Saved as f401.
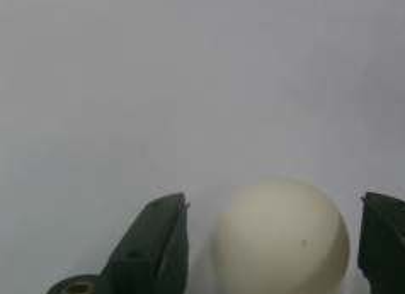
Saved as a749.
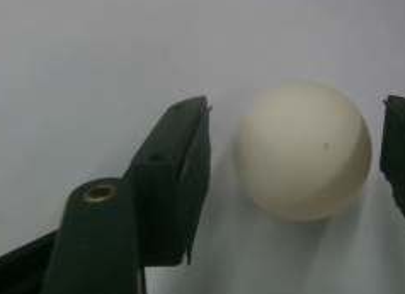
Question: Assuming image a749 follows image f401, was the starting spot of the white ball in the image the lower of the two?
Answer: yes

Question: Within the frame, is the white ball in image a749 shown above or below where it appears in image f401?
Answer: above

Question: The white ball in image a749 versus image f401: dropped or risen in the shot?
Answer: risen

